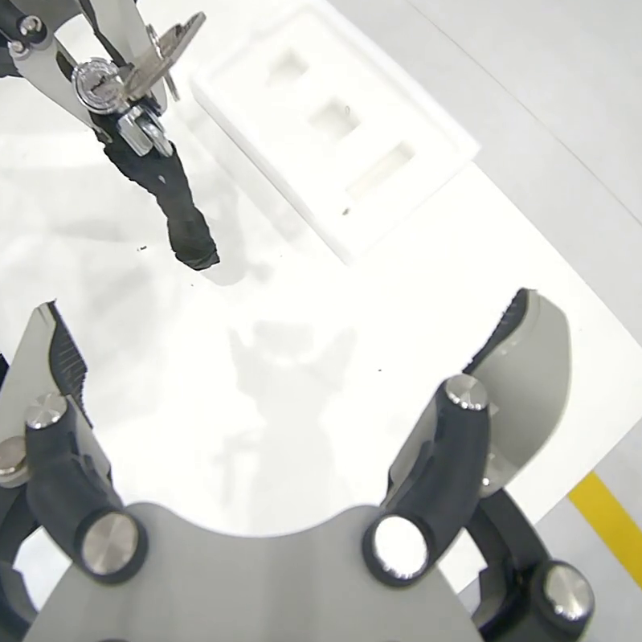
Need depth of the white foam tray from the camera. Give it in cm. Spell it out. Forty-six centimetres.
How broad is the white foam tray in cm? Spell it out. Twenty-one centimetres.
